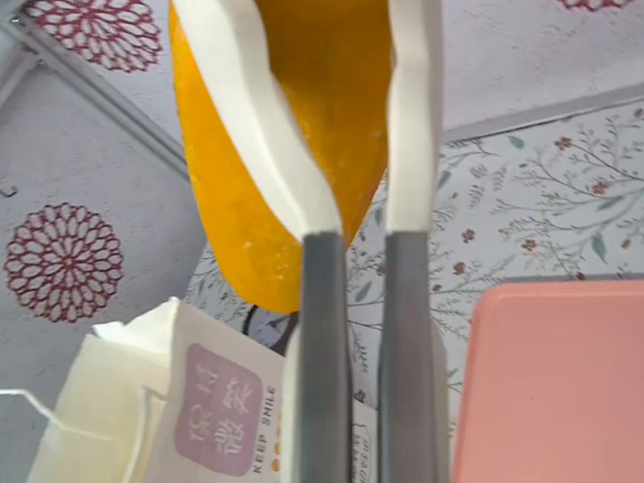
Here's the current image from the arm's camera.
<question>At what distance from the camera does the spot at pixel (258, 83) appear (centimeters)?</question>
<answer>around 9.3 cm</answer>
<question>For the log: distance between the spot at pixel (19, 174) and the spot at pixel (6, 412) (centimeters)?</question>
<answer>around 30.9 cm</answer>
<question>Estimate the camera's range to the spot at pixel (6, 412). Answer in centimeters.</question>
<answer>around 72.5 cm</answer>
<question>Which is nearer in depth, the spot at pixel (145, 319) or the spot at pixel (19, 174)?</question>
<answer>the spot at pixel (145, 319)</answer>
